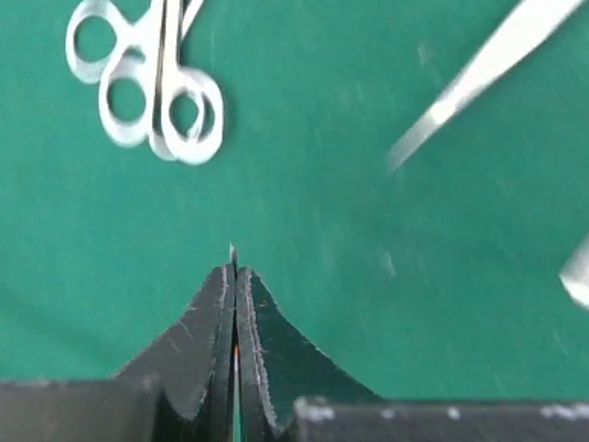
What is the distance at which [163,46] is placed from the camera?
0.215 m

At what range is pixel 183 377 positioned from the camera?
80mm

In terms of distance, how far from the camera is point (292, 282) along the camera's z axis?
219 mm

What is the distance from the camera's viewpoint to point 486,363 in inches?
7.88

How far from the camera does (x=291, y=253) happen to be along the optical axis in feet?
0.712

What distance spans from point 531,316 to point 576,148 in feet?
0.173

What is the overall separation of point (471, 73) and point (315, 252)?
78 millimetres

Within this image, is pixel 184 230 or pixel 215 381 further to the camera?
pixel 184 230

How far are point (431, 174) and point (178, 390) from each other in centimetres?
13.5

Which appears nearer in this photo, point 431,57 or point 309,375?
point 309,375

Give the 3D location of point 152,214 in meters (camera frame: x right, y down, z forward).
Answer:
(-0.057, -0.003, 0.235)

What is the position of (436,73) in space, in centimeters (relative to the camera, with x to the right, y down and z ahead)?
(4.3, -4.5, 18.5)

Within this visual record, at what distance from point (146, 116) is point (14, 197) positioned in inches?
3.33

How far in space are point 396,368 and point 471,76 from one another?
100 mm

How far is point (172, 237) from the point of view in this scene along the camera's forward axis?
23.4 cm

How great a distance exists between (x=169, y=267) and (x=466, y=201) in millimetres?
117

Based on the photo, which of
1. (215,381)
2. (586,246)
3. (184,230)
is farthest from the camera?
(184,230)

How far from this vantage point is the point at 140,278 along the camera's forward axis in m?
0.245

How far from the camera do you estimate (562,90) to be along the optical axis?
6.82 inches

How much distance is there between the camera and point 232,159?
217 mm

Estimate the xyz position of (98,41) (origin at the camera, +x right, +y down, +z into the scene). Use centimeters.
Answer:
(-7.7, -7.0, 22.7)

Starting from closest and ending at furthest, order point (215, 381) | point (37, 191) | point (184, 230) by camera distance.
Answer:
point (215, 381) < point (184, 230) < point (37, 191)

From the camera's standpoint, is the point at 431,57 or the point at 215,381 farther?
the point at 431,57
